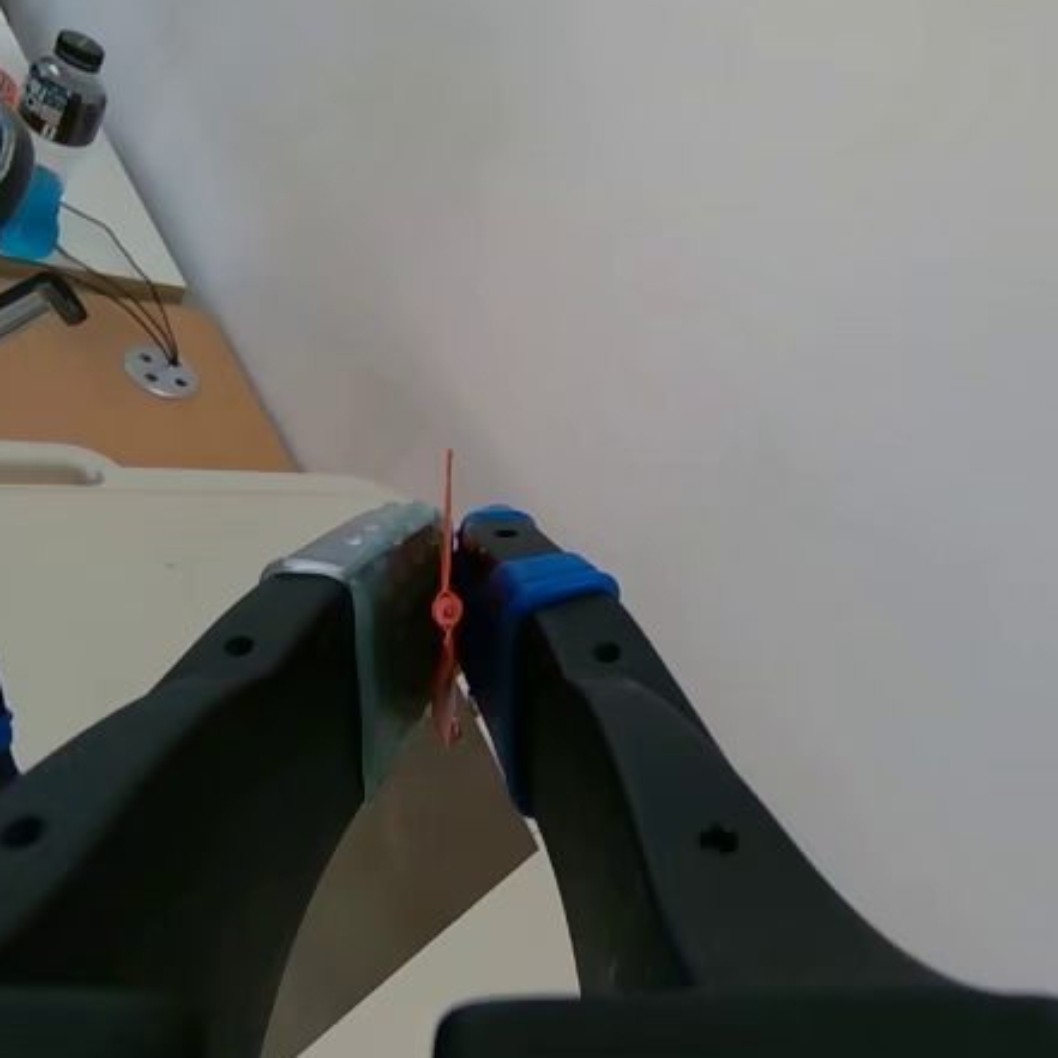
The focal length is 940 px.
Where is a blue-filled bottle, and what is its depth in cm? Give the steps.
Position in the image: (61, 104)
Opposite edges: (18, 258), (82, 34)
Size in the image = √((82 − 18)² + (258 − 34)²) = 233 px
Real size ≈ 22.4 cm
Depth = focal length × real size ÷ size in the image = 940 × 22.4 ÷ 233 = 90.4 cm
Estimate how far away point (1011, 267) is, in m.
0.51
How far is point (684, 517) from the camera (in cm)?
66.6
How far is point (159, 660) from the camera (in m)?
0.45
